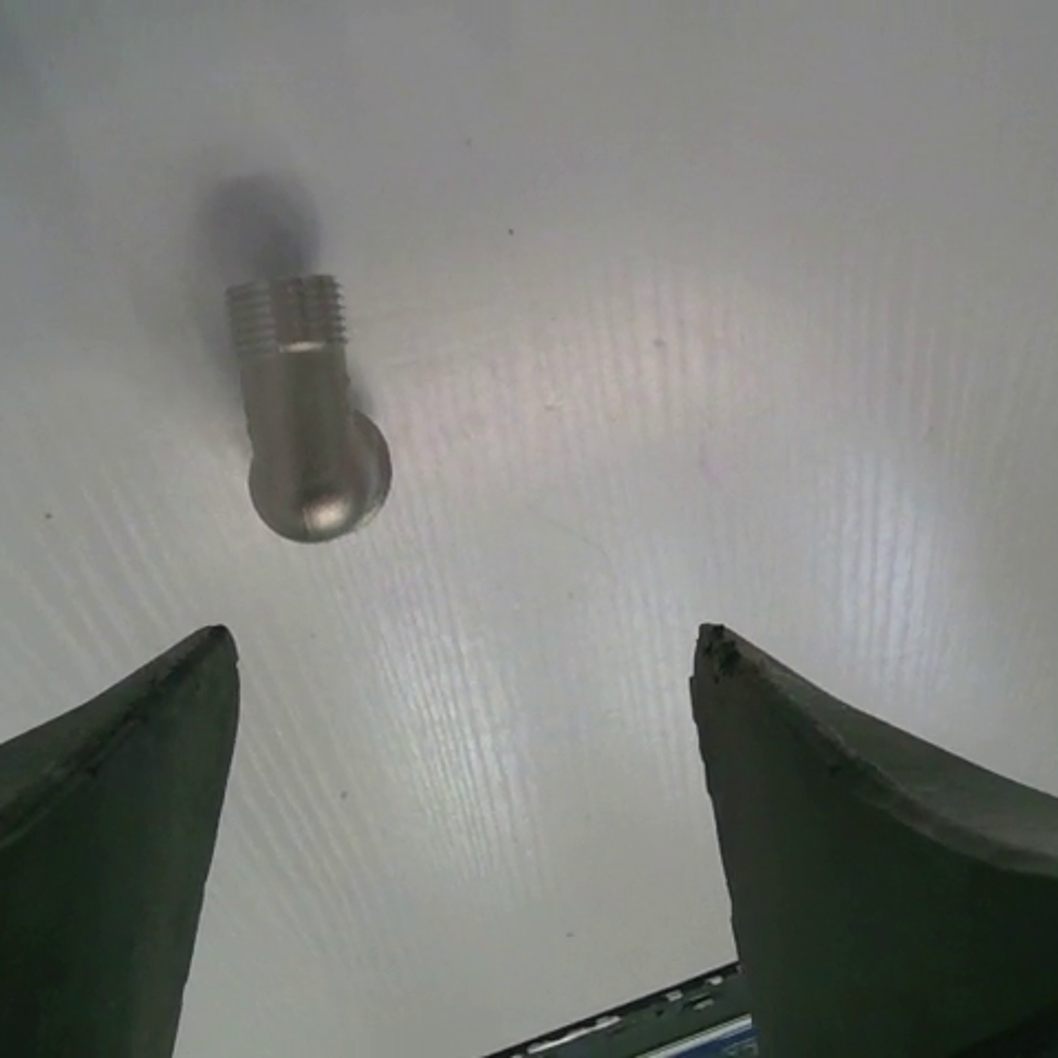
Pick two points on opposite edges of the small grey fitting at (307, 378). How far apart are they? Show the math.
Actual size ≈ 4.5 cm
Edges: (294, 279), (328, 539)
Size in the image = √((328 − 294)² + (539 − 279)²) = 262 px
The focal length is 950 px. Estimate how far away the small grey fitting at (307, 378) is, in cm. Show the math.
Depth = focal length × actual size / size in the image = 950 × 4.5 / 262 = 16.3 cm
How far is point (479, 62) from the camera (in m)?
0.156
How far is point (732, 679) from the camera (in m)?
0.124
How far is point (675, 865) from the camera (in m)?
0.326
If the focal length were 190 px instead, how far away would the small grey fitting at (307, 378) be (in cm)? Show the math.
Depth = focal length × actual size / size in the image = 190 × 4.5 / 262 = 3.3 cm
